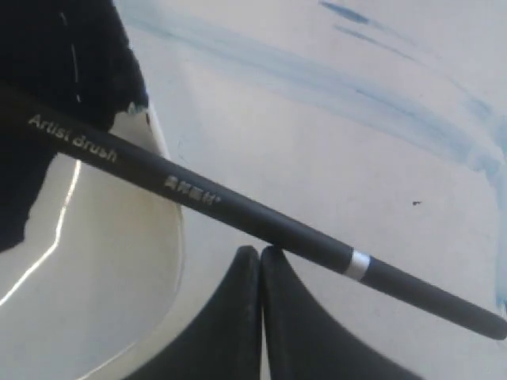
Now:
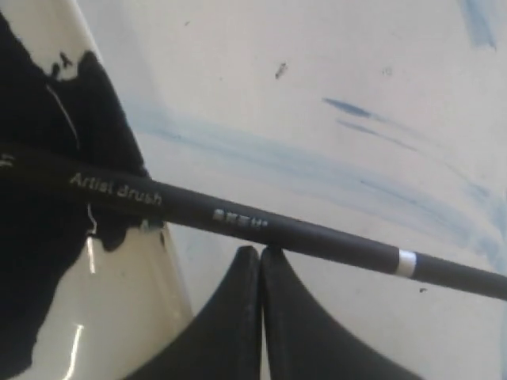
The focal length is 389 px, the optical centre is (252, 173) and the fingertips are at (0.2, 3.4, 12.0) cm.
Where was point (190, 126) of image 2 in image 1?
[183, 24]
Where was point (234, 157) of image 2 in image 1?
[227, 58]
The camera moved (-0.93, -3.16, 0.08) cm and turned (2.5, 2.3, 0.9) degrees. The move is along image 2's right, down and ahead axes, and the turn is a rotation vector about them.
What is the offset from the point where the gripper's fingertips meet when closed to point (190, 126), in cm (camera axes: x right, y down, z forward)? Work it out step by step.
In image 1: (183, 24)
Lens distortion: small
Corrected for the turn = (183, 24) rotated by (-2.5, -2.3, -0.9) degrees = (166, 43)
Shift in y = 43 − 126 = -83 px
Pixels from centre = 43 − 173 = -130 px
Depth = (focal length × move down − pixels from centre × move ahead) ÷ shift = (389 × (-3.16) − (-130) × 0.08) ÷ (-83) = (-1229.24 − (-10.4)) ÷ (-83) = -1218.84 ÷ (-83) = 14.7 cm
Right of the camera = (x − centre x) × depth ÷ focal length = (190 − 252) × 14.7 ÷ 389 = -2.3 cm
Down from the camera = (y − centre y) × depth ÷ focal length = (126 − 173) × 14.7 ÷ 389 = -1.8 cm
From the fingertips = (right, down, depth) − fingertips = (-2.3, -1.8, 14.7) − (0.2, 3.4, 12.0) = (-2.5, -5.2, 2.7) cm
Between the fingers? no
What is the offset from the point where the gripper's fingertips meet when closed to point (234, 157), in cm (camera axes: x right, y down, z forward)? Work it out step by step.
In image 1: (227, 58)
Lens distortion: small
Corrected for the turn = (227, 58) rotated by (-2.5, -2.3, -0.9) degrees = (210, 76)
Shift in y = 76 − 157 = -81 px
Pixels from centre = 76 − 173 = -97 px
Depth = (focal length × move down − pixels from centre × move ahead) ÷ shift = (389 × (-3.16) − (-97) × 0.08) ÷ (-81) = (-1229.24 − (-7.76)) ÷ (-81) = -1221.48 ÷ (-81) = 15.1 cm
Right of the camera = (x − centre x) × depth ÷ focal length = (234 − 252) × 15.1 ÷ 389 = -0.7 cm
Down from the camera = (y − centre y) × depth ÷ focal length = (157 − 173) × 15.1 ÷ 389 = -0.6 cm
From the fingertips = (right, down, depth) − fingertips = (-0.7, -0.6, 15.1) − (0.2, 3.4, 12.0) = (-0.9, -4.0, 3.1) cm
Between the fingers? no
